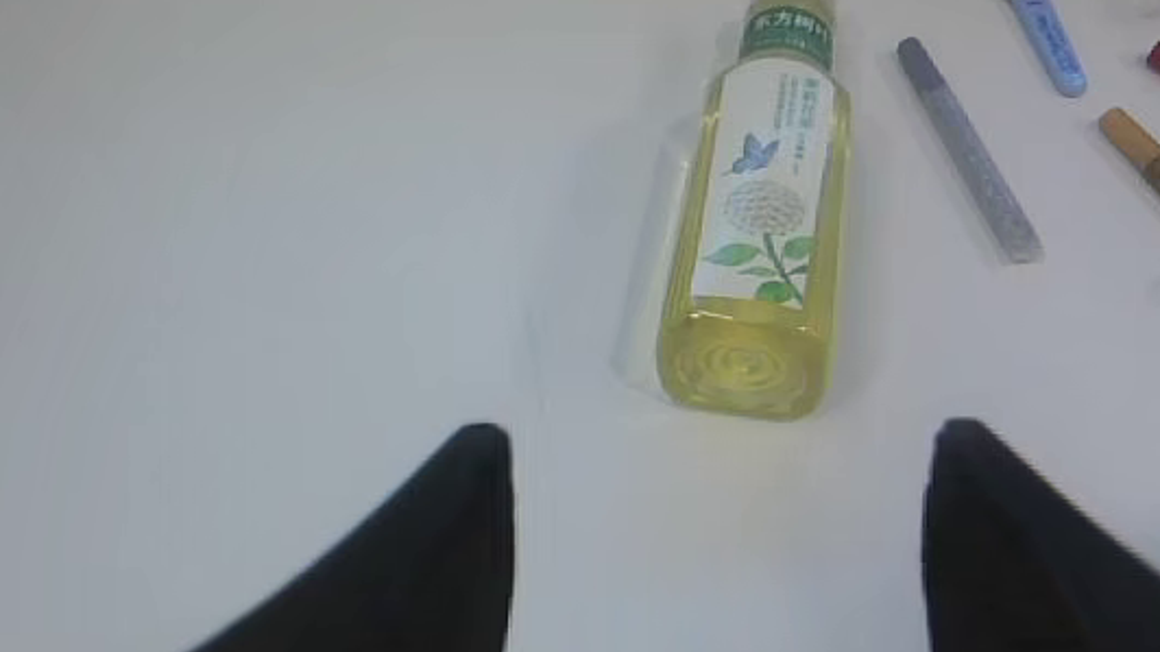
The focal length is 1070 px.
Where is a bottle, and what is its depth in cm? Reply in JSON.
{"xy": [753, 282], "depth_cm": 35.6}
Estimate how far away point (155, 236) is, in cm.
42.9
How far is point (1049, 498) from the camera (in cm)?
9.8
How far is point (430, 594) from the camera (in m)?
0.089
